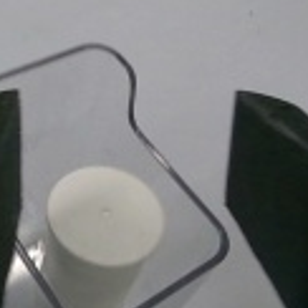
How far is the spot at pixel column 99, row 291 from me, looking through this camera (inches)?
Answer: Roughly 5.1 in.
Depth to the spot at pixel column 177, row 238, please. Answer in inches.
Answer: It's 5.7 in away.
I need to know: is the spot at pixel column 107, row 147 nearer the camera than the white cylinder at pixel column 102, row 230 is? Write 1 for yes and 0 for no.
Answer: 0
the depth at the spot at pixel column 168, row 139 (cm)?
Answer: About 26.3 cm from the camera.
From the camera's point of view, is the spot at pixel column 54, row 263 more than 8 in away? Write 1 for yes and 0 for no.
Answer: 0
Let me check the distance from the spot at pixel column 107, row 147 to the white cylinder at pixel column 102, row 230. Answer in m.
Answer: 0.038 m
